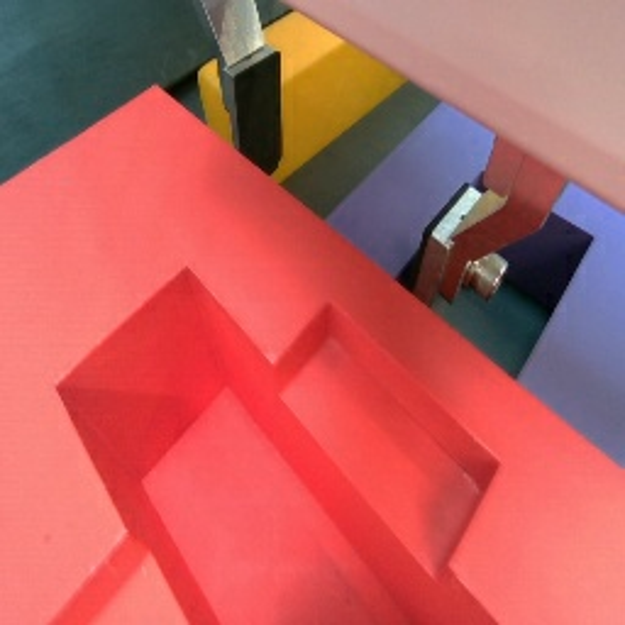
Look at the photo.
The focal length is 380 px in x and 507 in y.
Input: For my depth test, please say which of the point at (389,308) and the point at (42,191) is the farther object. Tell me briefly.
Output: The point at (42,191), I'd say.
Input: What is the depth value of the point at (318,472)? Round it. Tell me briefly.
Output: Around 0.09 meters.
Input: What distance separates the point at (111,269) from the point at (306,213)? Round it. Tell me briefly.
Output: Around 0.05 meters.
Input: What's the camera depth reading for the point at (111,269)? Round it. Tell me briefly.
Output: About 0.09 meters.
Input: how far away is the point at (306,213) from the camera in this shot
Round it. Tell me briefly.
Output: It's about 0.10 meters away.
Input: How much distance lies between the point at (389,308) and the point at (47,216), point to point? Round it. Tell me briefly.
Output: Straight line: 0.09 meters.
